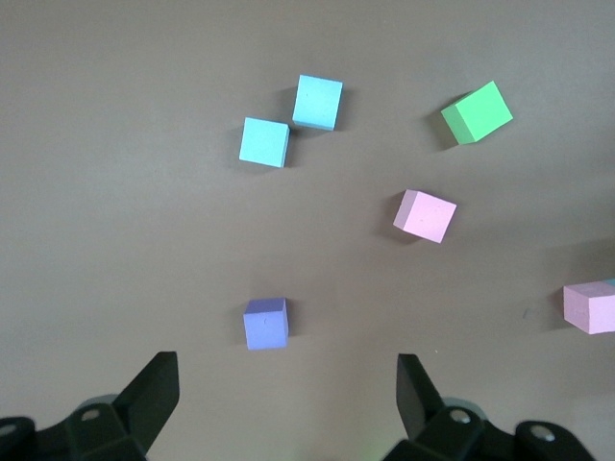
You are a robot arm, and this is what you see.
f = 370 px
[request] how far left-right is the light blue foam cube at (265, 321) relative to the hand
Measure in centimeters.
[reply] left 5.9 cm
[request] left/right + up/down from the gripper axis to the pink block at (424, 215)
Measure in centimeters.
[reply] right 17.3 cm, up 5.7 cm
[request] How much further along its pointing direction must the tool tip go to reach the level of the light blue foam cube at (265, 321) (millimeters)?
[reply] 395 mm
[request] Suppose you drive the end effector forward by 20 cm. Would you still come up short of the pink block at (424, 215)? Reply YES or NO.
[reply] YES
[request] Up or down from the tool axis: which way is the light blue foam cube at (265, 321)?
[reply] down
